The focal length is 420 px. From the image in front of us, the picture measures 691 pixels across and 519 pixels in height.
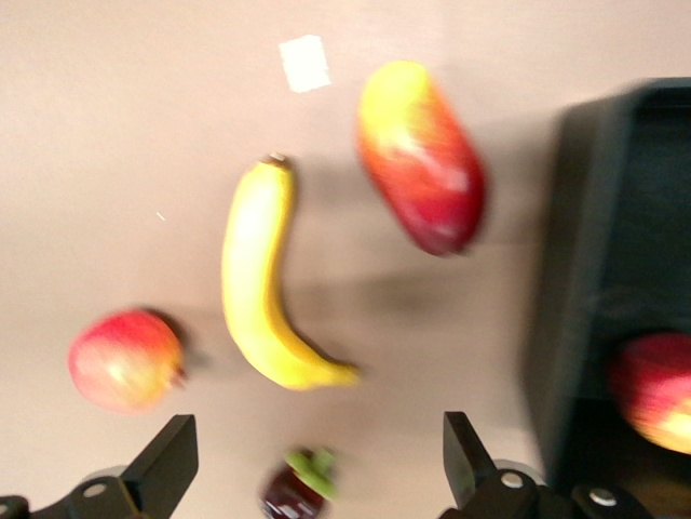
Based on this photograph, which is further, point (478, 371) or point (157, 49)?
point (478, 371)

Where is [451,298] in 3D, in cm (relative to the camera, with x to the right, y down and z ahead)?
(7.9, 2.7, 32.1)

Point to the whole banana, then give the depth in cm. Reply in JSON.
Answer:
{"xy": [260, 293], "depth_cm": 30.6}

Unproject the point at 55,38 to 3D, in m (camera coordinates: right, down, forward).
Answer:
(-0.206, -0.159, 0.292)

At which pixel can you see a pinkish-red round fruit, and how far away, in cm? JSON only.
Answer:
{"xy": [124, 360], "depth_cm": 31.0}

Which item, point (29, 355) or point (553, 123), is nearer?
point (553, 123)

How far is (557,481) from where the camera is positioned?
0.27 metres

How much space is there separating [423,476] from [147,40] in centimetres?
42.0

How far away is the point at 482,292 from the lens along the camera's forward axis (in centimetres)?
31.5

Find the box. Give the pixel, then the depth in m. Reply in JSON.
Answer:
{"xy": [615, 216], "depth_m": 0.281}

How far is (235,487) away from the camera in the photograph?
1.403ft

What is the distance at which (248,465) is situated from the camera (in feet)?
1.36

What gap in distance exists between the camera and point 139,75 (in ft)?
0.96

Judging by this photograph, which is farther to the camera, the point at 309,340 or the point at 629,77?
the point at 309,340

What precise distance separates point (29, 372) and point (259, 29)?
39.2 centimetres

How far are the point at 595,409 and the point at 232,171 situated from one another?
33.2 centimetres

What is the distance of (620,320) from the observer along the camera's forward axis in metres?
0.31

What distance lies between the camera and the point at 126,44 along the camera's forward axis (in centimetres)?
28.7

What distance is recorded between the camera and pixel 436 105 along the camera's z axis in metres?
0.24

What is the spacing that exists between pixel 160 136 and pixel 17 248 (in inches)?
6.94
